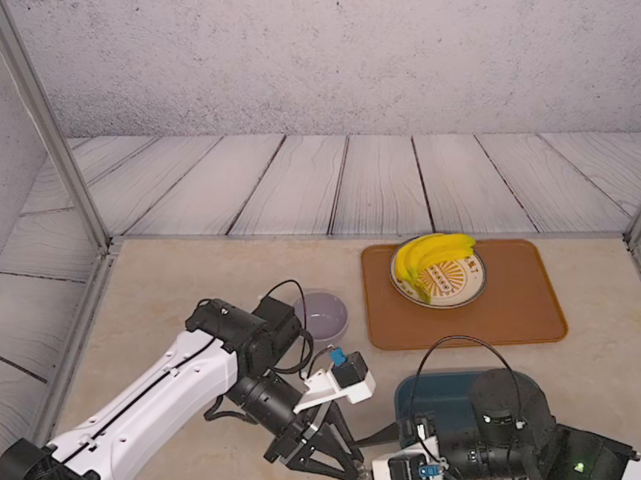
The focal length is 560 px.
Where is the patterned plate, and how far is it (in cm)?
(442, 272), 116.0 cm
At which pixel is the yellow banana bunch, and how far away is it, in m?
(413, 256), 1.117 m
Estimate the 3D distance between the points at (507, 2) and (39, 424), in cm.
106.9
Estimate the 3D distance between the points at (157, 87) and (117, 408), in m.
0.697
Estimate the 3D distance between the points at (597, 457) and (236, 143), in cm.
82.8
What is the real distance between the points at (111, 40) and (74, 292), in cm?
51.5
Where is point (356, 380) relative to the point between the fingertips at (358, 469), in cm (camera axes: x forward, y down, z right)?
-4.0, -11.1, -0.4
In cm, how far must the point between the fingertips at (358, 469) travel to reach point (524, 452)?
20.0
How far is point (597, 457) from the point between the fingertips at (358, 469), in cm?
25.8
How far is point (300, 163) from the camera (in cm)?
111.6
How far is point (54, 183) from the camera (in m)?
1.102
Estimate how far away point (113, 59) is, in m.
0.961
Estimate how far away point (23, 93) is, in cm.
96.8
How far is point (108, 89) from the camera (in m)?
1.001
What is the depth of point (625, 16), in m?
0.911
